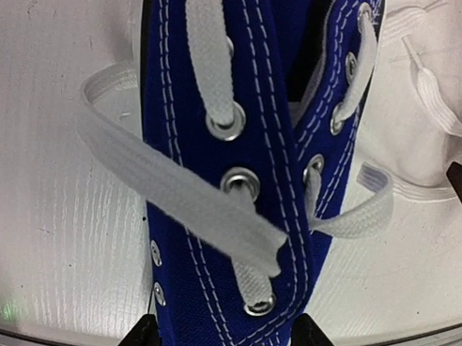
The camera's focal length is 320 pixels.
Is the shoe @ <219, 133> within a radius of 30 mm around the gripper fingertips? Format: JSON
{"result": false}

